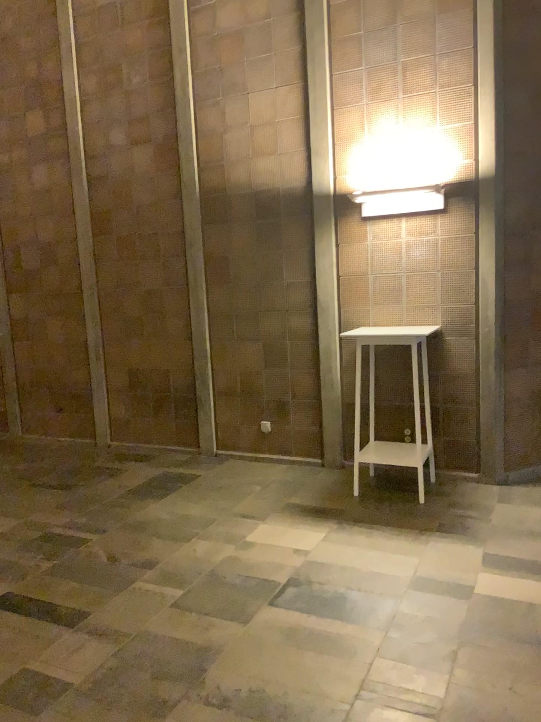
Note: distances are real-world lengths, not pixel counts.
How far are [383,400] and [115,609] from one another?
2.52m

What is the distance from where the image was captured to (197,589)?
307 centimetres

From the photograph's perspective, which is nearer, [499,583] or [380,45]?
[499,583]

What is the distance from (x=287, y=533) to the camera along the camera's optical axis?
3715 mm

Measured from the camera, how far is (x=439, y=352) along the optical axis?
4500mm

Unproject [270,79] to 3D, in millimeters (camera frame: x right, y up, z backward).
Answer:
(10, 2194, -4789)

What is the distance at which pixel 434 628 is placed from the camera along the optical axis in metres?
2.64

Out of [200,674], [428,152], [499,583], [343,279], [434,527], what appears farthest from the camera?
[343,279]

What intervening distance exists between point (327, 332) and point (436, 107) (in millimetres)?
1839

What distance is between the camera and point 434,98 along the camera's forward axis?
4.28m

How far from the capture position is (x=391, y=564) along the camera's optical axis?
3248mm

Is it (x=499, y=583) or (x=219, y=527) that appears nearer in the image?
(x=499, y=583)

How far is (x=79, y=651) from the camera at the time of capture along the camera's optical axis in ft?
8.52

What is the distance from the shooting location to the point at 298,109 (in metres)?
4.72

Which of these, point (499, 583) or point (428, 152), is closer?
point (499, 583)

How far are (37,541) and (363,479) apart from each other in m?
2.36

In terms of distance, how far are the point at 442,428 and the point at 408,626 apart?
2.12 m

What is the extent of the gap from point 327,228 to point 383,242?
463mm

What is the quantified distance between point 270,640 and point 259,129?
3.84 metres

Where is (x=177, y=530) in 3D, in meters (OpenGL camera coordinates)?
(-0.59, -1.13, -3.82)

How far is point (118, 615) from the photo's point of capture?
287cm

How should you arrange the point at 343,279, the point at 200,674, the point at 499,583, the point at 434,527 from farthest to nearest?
the point at 343,279
the point at 434,527
the point at 499,583
the point at 200,674

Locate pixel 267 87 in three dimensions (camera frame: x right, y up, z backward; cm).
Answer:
(-1, 214, -481)
